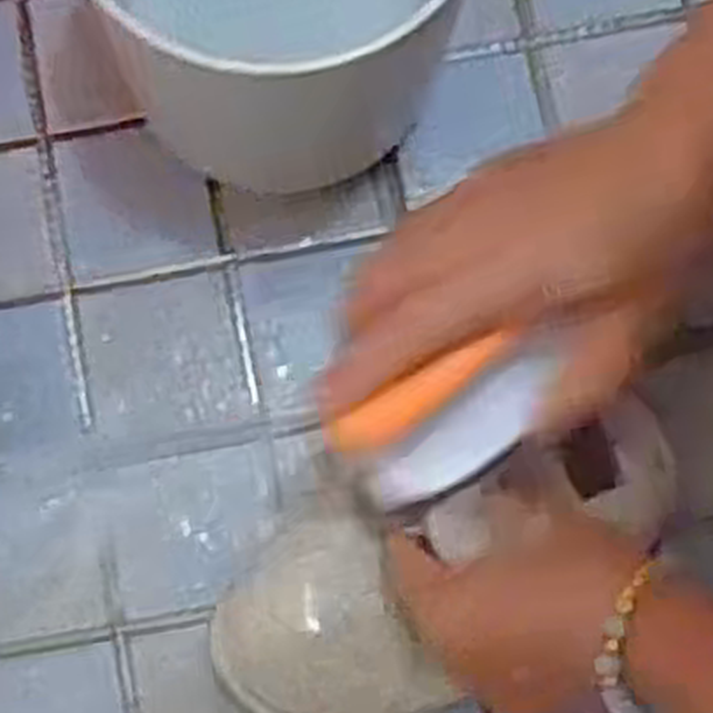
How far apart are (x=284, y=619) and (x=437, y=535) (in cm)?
7.5

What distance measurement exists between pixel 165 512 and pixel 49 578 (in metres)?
0.057

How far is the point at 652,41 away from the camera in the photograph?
0.581 metres

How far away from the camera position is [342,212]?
556 mm

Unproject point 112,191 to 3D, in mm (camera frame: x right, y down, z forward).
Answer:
(-109, -73, 551)

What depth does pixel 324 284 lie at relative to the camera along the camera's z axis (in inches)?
21.51

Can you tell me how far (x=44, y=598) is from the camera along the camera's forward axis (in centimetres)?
50.9

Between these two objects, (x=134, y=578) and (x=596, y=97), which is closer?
(x=134, y=578)

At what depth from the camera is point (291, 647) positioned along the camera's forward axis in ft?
1.562

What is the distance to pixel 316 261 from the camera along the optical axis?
1.799 ft

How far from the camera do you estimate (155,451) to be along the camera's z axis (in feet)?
1.734

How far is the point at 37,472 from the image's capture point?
0.521 m

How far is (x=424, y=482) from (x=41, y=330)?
200mm

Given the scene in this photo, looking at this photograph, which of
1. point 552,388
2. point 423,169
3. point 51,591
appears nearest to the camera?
point 552,388

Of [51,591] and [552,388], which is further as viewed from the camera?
[51,591]

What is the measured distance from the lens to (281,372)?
0.537 m

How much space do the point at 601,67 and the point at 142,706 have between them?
0.349 meters

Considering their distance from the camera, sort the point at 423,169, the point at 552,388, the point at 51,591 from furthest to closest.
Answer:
the point at 423,169 → the point at 51,591 → the point at 552,388

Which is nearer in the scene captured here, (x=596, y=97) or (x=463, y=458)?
(x=463, y=458)

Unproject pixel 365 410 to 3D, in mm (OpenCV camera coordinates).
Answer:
(3, 18, 411)

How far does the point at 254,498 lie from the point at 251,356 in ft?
0.206

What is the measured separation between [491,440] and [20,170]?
0.255m

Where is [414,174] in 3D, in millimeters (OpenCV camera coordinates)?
(25, -81, 563)
